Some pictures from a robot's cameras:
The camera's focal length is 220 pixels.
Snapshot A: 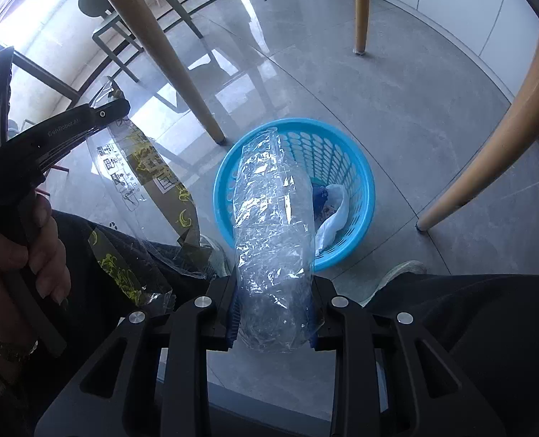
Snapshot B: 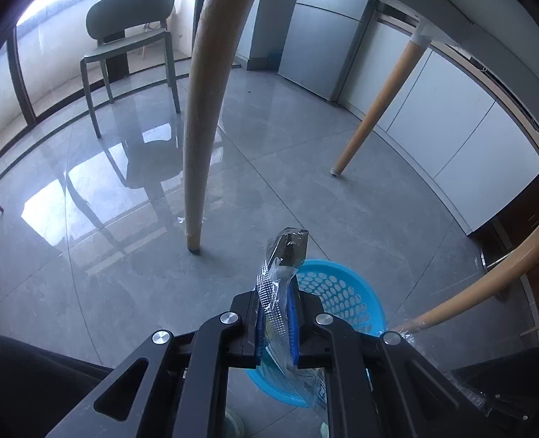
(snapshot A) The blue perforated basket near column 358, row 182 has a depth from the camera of 13.9 in.
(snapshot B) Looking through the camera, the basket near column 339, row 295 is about 16.6 in away.
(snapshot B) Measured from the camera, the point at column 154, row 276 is 21.3 in away.
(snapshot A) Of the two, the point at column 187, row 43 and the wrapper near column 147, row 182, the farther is the point at column 187, row 43.
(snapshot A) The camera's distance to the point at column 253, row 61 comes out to 27.9 in.
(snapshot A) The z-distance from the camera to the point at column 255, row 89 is 26.8 in.
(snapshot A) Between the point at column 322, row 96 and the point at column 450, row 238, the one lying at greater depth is the point at column 322, row 96.
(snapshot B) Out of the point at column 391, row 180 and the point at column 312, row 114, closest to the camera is the point at column 391, row 180.
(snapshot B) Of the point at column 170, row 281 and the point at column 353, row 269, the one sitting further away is the point at column 353, row 269.
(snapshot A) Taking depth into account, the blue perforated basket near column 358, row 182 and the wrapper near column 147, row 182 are 12.6 in apart.
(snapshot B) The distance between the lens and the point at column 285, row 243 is 4.4 in.
